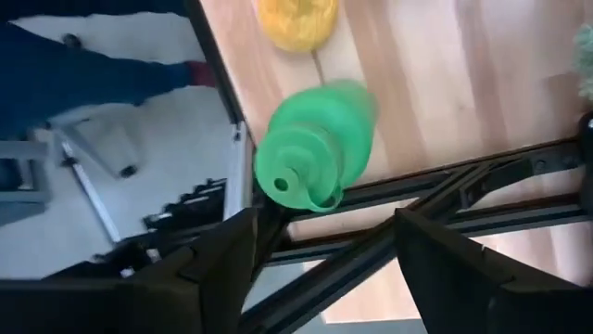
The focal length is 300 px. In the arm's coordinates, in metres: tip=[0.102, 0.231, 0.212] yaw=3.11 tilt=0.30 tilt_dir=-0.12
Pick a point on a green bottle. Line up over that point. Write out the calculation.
Green bottle: at (315, 144)
Spot straight below the gripper: (358, 152)
Error right in the picture ~ -0.017 m
Error up in the picture ~ 0.015 m
Picture right, in the arm's axes = (cos(yaw), sin(yaw)) = (cos(3.11), sin(3.11)) = (-1.000, 0.032)
Picture up, in the arm's axes = (-sin(yaw), cos(yaw)) = (-0.032, -1.000)
Move = error right * picture right + error up * picture up = -0.017 * (-1.000, 0.032) + 0.015 * (-0.032, -1.000) = (0.017, -0.016) m
Goal = tip + move = (0.102, 0.231) + (0.017, -0.016) = (0.119, 0.215) m
Distance to move = sqrt(0.017**2 + (-0.016)**2) = 0.023 m
Lined up before the move (within 0.02 m)? 0.023 >= 0.02, so no
